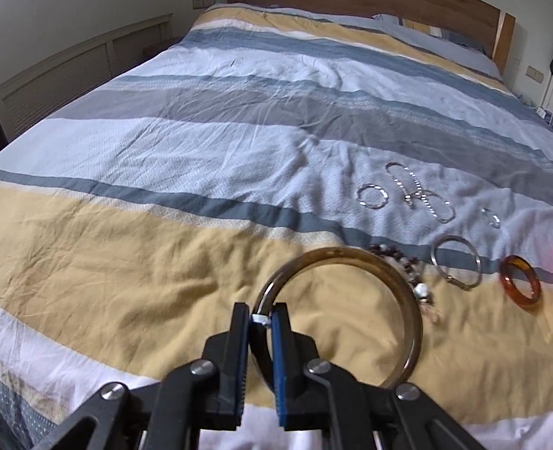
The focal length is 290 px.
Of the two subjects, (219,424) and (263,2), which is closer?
(219,424)

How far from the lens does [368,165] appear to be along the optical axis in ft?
1.264

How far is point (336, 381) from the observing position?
0.234 ft

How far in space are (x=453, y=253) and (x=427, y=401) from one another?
281 millimetres

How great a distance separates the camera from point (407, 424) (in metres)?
0.053

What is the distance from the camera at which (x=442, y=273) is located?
10.72 inches

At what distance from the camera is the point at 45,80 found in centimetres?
84.9

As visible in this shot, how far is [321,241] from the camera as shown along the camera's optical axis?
0.926 ft

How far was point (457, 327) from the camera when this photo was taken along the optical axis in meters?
0.226

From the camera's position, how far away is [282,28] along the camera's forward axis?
1.125m

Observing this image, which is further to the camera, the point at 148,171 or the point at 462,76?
the point at 462,76

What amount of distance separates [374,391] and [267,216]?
0.241 m

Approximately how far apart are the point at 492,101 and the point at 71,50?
5.964 feet

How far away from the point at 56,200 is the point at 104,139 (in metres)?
0.151

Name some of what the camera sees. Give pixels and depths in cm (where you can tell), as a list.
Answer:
- low cabinet wall (29,86)
- brown bangle (399,295)
- striped quilt (123,209): 29.7 cm

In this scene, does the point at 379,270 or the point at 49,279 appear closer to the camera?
the point at 379,270

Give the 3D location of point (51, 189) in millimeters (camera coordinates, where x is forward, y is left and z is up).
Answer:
(311, 309, 52)

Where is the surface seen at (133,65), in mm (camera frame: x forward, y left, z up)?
(1434, 862, 996)
